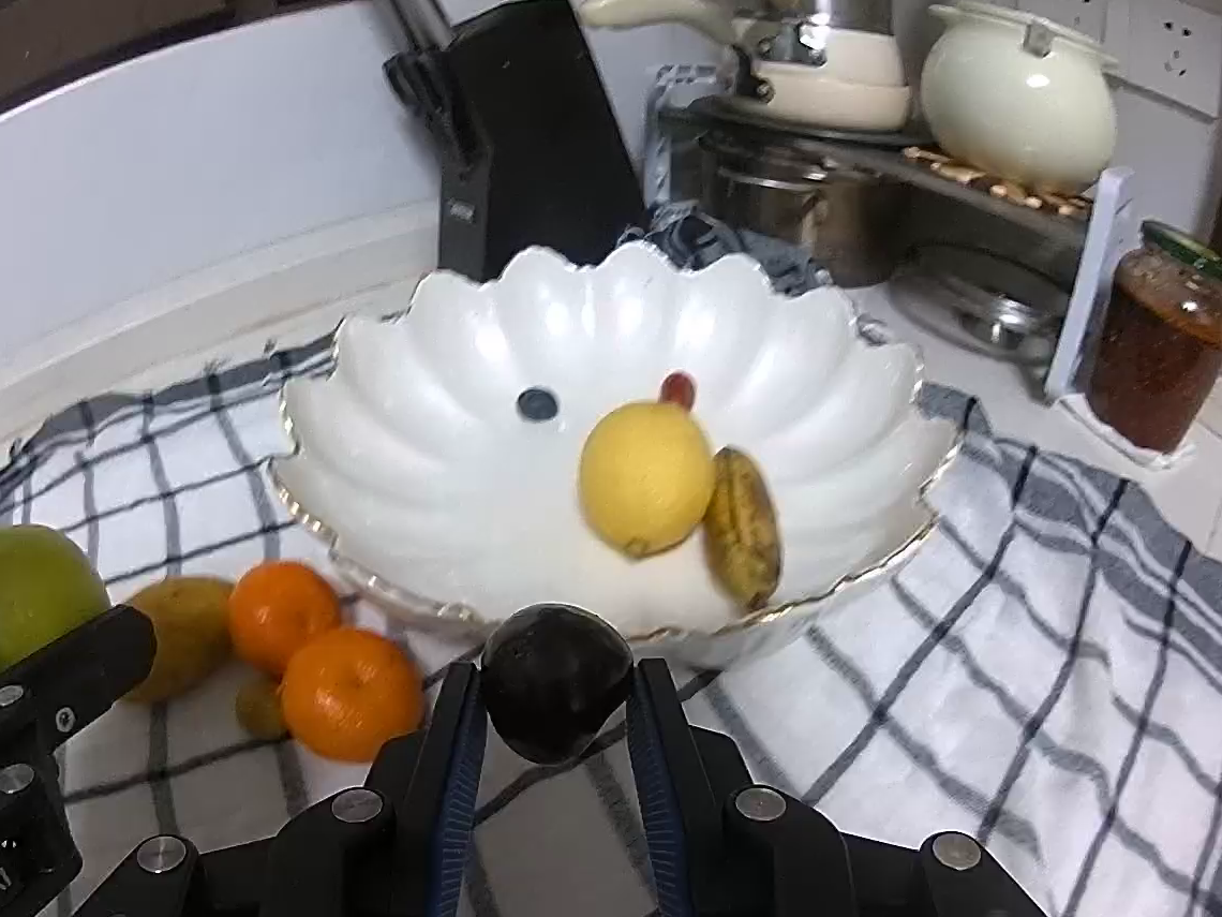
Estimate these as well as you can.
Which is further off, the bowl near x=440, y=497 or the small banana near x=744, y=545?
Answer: That's the bowl.
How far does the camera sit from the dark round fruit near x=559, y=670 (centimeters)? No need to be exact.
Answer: 11 centimeters from the camera.
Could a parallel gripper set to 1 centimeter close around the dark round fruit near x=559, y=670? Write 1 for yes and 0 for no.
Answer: 0
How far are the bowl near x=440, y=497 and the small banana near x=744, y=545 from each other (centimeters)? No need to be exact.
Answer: I get 14 centimeters.
